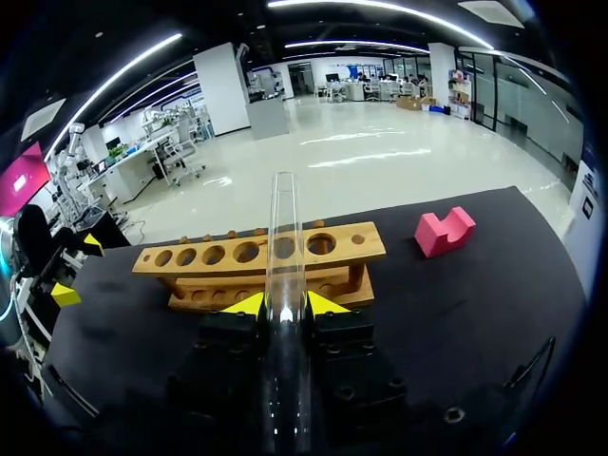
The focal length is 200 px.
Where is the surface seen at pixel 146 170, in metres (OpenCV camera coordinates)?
(-2.753, -0.965, 3.001)

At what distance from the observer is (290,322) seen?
98 mm

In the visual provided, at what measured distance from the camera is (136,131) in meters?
4.32

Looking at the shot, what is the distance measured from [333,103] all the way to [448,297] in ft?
20.87

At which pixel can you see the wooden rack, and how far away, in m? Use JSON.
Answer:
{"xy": [257, 261], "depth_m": 0.146}

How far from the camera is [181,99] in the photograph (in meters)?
4.58

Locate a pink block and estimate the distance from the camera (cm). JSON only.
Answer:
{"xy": [444, 231], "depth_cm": 18.7}

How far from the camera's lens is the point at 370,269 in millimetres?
215

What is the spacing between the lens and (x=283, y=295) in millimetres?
108

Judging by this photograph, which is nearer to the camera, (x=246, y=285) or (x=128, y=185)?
(x=246, y=285)

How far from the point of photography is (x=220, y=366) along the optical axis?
0.201 ft

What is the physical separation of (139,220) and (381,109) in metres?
5.73

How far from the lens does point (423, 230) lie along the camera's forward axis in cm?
21.3

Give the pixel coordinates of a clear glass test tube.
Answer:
(283,247)

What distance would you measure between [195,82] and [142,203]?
4269 mm

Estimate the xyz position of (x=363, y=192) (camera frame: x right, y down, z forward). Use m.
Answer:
(0.652, -0.264, 1.743)

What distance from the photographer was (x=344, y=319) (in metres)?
0.08

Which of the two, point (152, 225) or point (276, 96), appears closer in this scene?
point (152, 225)

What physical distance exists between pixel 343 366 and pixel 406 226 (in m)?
0.25
